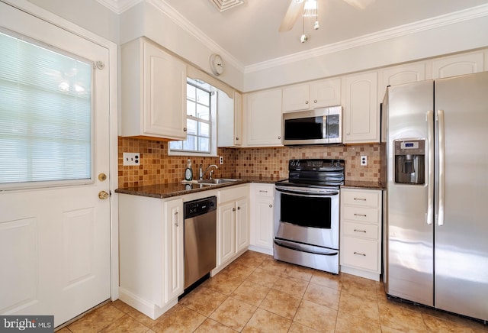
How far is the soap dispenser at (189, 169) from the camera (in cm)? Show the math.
Edges: (188, 158), (188, 180)
Real span ≈ 25.6 cm
Span in pixels = 180 - 158 = 22 px
Focal length ≈ 210 px
Depth = focal length * real span / span in pixels = 210 * 25.6 / 22 = 244.4 cm
